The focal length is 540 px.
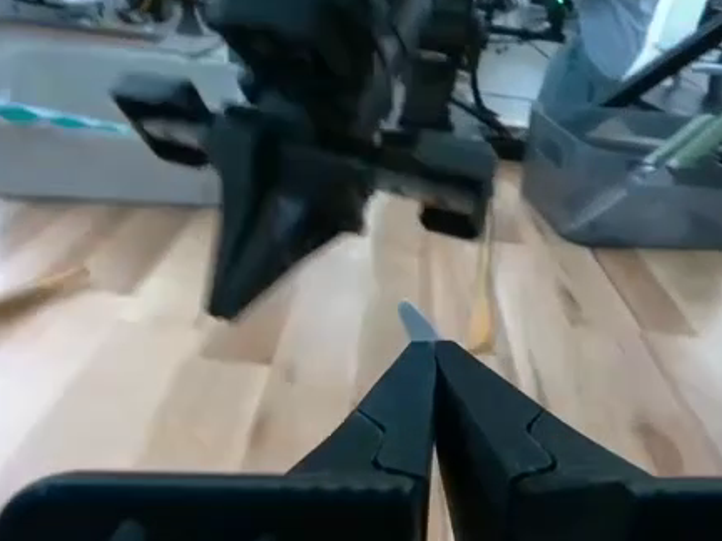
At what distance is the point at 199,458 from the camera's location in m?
0.23

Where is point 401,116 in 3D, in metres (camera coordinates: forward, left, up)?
(0.593, -0.046, 0.169)

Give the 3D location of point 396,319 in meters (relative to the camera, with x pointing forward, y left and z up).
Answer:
(0.330, -0.022, -0.030)

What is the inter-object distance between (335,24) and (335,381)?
0.549 ft

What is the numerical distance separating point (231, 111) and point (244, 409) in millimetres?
137

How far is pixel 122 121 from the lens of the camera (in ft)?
1.64

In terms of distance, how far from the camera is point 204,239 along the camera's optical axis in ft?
1.28

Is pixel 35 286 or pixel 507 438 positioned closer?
pixel 507 438

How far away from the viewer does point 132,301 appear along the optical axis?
321mm

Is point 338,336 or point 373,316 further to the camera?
point 373,316

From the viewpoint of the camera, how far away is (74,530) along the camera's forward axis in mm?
35

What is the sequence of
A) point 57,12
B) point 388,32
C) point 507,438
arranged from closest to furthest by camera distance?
point 507,438, point 388,32, point 57,12

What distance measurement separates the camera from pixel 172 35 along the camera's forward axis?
4.68 metres

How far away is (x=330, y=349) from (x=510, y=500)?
243 mm

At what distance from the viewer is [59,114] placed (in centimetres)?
38.2

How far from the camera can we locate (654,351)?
1.062 ft

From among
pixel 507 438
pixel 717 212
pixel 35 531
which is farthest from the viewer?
pixel 717 212

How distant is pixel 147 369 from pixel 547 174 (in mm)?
349

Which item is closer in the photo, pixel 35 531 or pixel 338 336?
pixel 35 531

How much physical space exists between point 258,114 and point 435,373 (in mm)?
185

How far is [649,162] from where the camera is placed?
47.5 cm

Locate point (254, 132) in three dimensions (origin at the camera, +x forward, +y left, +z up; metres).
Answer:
(0.233, 0.045, 0.059)

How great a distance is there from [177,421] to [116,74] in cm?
36.2
